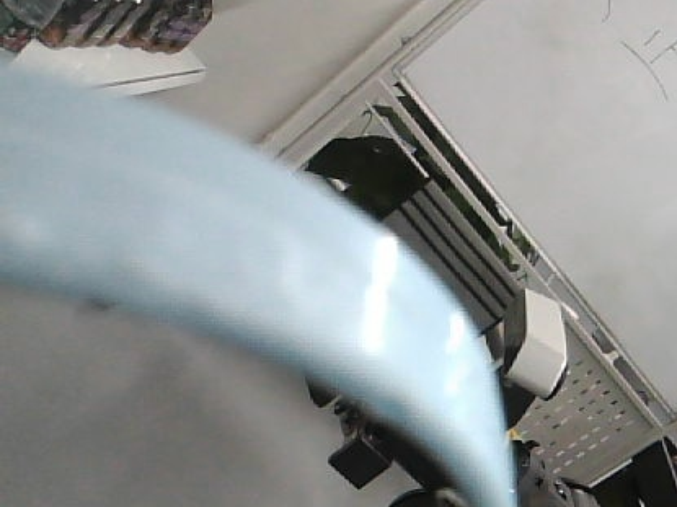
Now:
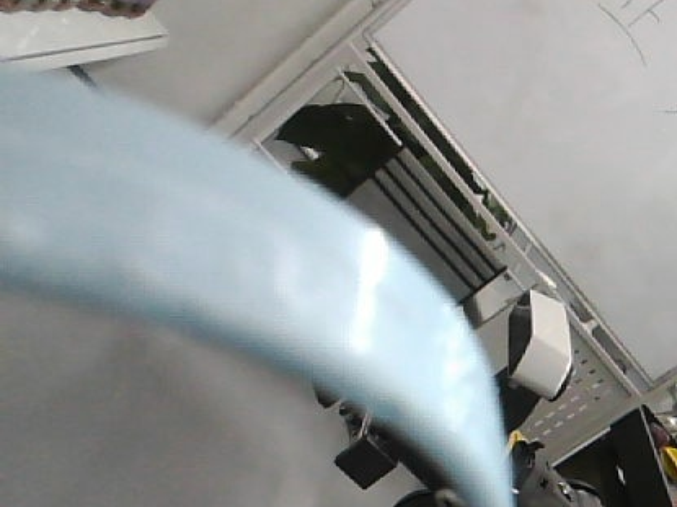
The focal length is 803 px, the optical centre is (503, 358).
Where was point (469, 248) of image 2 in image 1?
[491, 277]
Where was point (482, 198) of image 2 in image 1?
[505, 229]
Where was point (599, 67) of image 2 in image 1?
[622, 102]
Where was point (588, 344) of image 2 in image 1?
[609, 374]
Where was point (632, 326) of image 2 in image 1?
[653, 357]
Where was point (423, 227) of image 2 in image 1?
[447, 257]
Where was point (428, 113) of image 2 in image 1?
[454, 146]
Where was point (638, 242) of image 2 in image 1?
[660, 273]
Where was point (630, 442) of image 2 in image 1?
[652, 474]
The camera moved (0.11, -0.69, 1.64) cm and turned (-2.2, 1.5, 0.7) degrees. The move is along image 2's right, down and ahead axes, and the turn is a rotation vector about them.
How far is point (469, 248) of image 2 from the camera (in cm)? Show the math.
In image 1: (491, 277)
Lens distortion: small
Corrected for the turn = (491, 277) rotated by (2.2, -1.5, -0.7) degrees = (469, 246)
Shift in y = 246 − 248 = -2 px, too small to triangulate
Depth ≈ 205.1 cm
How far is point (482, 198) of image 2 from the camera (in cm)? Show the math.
In image 1: (505, 229)
Lens distortion: small
Corrected for the turn = (505, 229) rotated by (2.2, -1.5, -0.7) degrees = (482, 197)
Shift in y = 197 − 198 = -1 px, too small to triangulate
Depth ≈ 206.3 cm
